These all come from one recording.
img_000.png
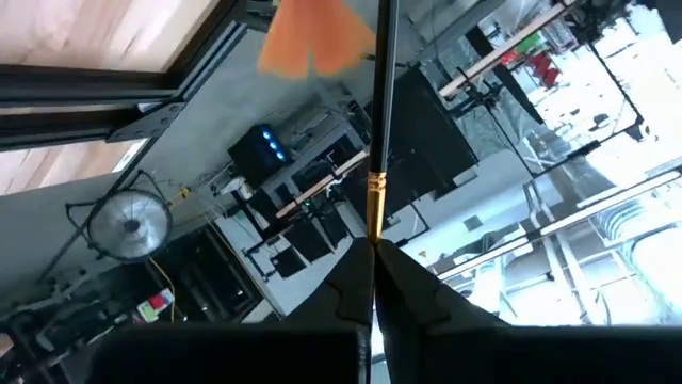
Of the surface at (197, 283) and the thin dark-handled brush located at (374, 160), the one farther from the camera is the surface at (197, 283).
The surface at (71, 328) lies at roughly 10.3ft from the camera.
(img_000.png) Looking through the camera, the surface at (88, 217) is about 7.9ft away.
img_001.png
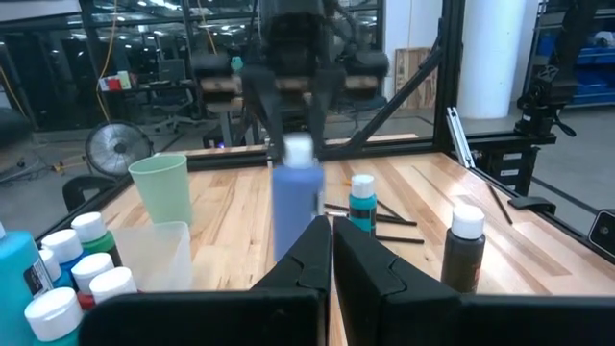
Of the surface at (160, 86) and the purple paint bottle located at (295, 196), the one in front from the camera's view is the purple paint bottle located at (295, 196).
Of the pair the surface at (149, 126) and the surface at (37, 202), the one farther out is the surface at (149, 126).
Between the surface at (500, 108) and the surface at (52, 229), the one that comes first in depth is the surface at (52, 229).
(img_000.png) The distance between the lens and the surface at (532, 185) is 11.5ft.
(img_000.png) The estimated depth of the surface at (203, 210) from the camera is 13.6ft.
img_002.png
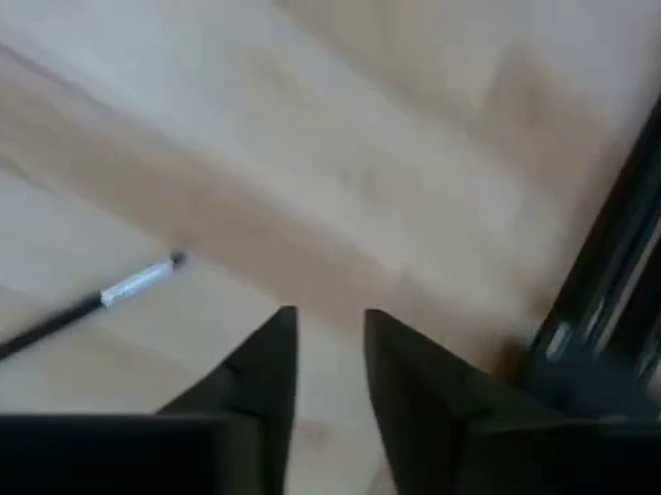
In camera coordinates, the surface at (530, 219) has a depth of 0.8ft.
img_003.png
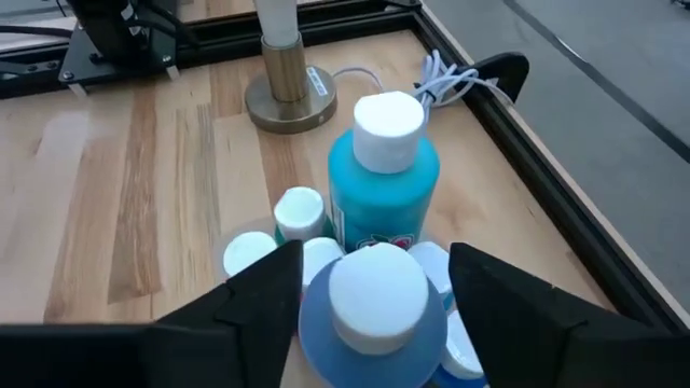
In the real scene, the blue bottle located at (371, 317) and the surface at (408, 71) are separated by 1.3ft, point to point.
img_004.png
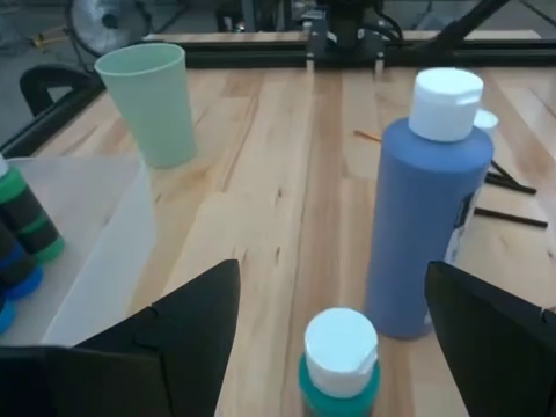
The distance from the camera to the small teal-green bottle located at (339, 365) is 0.4ft.
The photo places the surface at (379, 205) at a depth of 0.6ft.
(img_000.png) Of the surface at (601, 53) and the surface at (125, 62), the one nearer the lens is the surface at (125, 62).
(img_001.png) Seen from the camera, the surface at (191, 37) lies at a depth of 12.6ft.
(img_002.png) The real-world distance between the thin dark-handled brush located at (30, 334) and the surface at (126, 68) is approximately 0.4ft.
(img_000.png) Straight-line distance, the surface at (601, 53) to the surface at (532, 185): 4.2ft.
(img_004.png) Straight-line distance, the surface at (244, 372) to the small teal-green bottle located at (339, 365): 0.4ft.
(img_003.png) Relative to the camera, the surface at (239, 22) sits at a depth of 1.5ft.
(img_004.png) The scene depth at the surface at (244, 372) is 0.8ft.
